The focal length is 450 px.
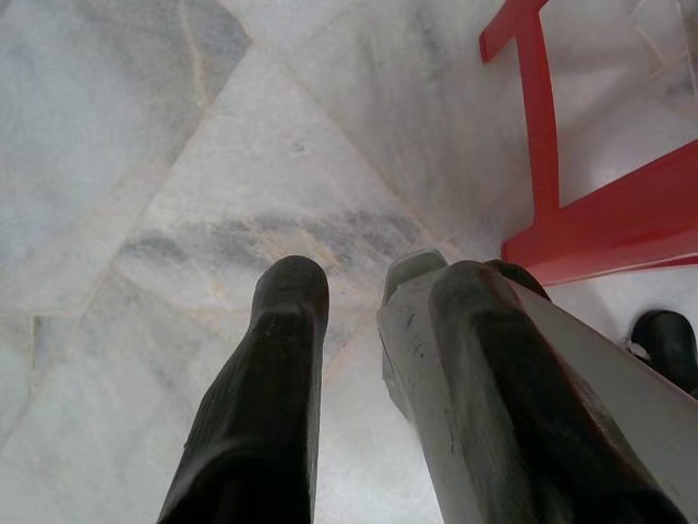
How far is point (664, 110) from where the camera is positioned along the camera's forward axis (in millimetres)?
525

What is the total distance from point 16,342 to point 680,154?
2.376ft

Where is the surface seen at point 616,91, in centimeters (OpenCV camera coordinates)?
(31.5, -21.0, 52.8)

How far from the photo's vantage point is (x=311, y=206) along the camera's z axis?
0.547 m

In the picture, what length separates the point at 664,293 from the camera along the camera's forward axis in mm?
523

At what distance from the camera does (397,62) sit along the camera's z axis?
53.9cm

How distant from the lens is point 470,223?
536mm

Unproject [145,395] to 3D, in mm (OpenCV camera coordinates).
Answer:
(-267, 167, 559)

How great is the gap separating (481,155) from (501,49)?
0.431ft

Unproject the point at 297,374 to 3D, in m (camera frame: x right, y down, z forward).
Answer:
(-0.008, 0.016, 0.062)

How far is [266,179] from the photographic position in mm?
549

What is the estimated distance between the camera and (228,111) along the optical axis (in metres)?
0.550

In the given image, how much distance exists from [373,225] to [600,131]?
0.973ft

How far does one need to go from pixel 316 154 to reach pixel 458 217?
19.1 cm

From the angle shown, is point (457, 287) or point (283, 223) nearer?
point (457, 287)

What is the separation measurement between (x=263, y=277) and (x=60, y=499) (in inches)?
25.82

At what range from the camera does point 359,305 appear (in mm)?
544

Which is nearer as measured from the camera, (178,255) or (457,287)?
(457,287)

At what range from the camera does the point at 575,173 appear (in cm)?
53.2

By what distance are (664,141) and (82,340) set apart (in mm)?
763

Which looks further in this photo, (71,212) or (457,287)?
(71,212)
